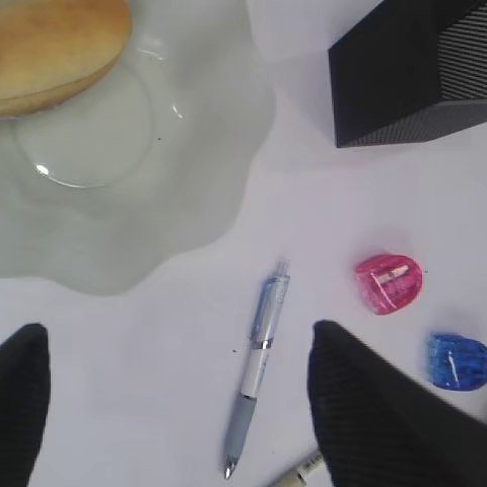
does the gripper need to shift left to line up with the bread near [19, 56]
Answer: Yes.
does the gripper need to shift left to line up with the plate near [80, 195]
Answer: Yes.
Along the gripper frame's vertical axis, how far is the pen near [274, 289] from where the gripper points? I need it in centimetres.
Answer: down: 8.5
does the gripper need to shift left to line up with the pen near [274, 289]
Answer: No.
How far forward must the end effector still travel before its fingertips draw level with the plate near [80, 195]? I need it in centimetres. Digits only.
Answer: 20.4
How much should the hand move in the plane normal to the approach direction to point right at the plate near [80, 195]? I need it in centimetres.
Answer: left: 6.1 / down: 2.3
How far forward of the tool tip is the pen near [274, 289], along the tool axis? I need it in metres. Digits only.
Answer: 0.194
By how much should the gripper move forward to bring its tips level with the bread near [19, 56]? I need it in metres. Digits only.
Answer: 0.170
